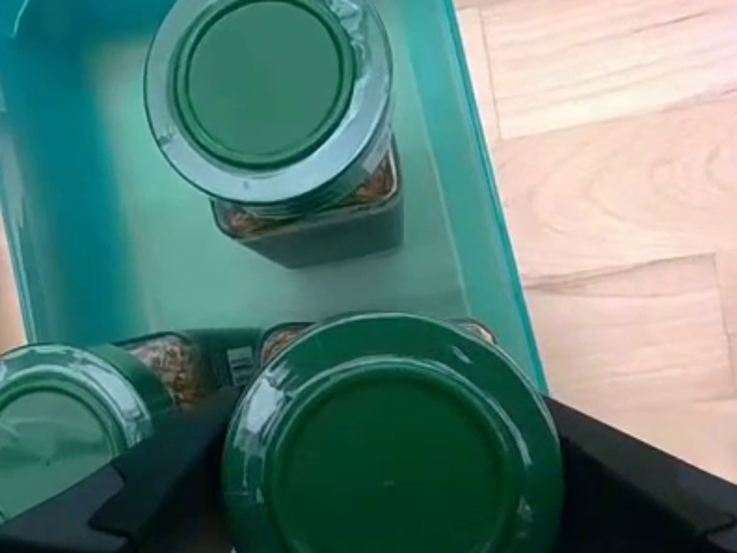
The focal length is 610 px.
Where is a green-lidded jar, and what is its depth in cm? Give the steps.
Location: (393, 458)
Edges: (222, 477), (561, 477)
Apparent size = 561 - 222 = 339 px
Physical size ~ 4.4 cm
Depth = focal length * physical size / apparent size = 610 * 4.4 / 339 = 7.9 cm
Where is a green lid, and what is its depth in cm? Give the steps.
Location: (265, 54)
Edges: (172, 78), (354, 78)
Apparent size = 354 - 172 = 182 px
Physical size ~ 3.1 cm
Depth = focal length * physical size / apparent size = 610 * 3.1 / 182 = 10.4 cm
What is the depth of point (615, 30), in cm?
19.6
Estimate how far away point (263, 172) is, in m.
0.103
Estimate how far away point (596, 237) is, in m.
0.198
